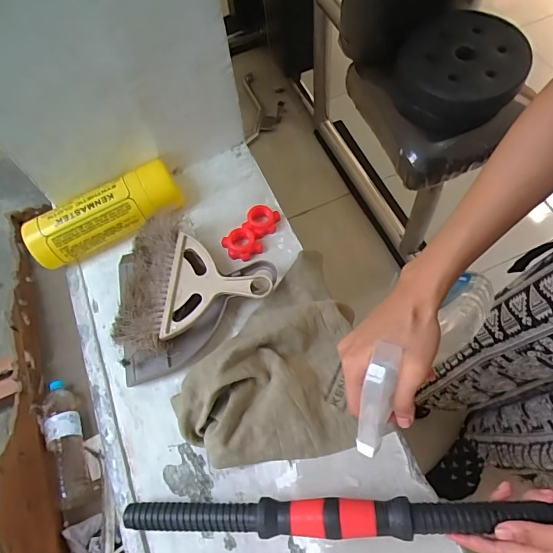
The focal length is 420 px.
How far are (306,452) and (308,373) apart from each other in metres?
0.079

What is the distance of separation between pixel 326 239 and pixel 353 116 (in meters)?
0.553

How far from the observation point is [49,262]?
521 mm

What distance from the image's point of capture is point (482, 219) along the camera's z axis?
32.8 cm

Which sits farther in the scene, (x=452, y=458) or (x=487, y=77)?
(x=452, y=458)

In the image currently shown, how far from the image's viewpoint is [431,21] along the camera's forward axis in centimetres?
69.6

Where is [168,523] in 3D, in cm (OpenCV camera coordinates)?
(-9.9, 22.8, 39.0)

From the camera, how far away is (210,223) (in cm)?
55.8

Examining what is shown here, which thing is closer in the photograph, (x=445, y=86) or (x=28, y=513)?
(x=445, y=86)

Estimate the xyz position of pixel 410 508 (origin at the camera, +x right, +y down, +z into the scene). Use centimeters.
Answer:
(11.4, 19.8, 36.1)

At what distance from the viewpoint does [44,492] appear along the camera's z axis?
955 millimetres

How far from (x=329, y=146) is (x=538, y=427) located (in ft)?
3.176

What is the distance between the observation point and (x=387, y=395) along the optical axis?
315 millimetres

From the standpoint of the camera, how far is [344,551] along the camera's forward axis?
1.273ft

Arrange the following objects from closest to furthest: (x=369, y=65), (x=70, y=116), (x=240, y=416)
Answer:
(x=240, y=416)
(x=70, y=116)
(x=369, y=65)

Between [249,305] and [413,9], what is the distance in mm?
563

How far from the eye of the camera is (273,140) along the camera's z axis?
1409mm

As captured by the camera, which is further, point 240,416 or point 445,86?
point 445,86

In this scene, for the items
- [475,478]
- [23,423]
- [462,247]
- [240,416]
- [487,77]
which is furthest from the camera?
[23,423]

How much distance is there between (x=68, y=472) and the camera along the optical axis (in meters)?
0.974

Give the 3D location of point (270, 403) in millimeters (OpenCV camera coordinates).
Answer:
(-6, 128, 423)

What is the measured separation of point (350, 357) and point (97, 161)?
1.292 feet

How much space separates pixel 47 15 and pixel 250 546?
52.7cm
